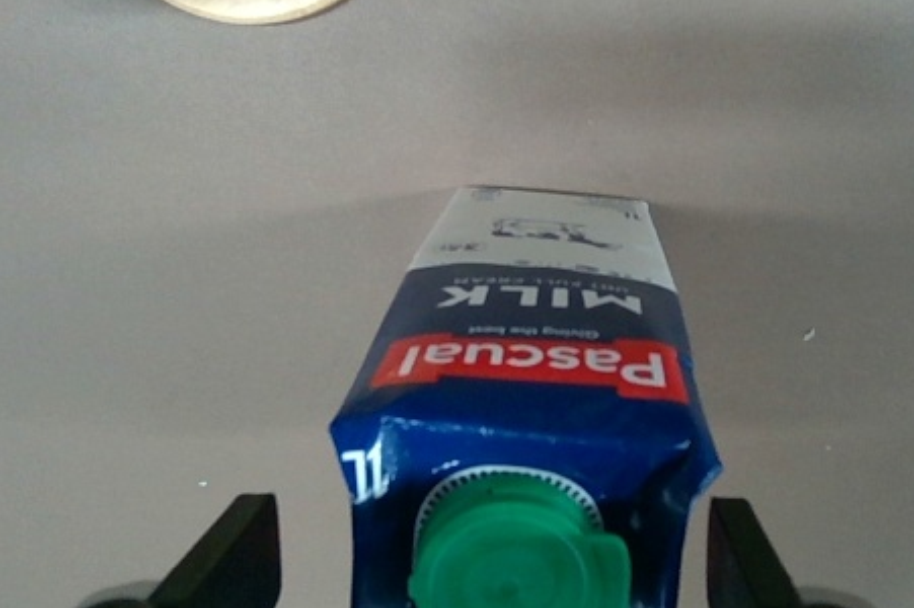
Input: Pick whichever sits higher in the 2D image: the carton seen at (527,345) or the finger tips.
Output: The carton seen at (527,345) is higher in the 2D image.
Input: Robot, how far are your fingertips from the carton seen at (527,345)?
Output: My estimate: 4.5 cm.
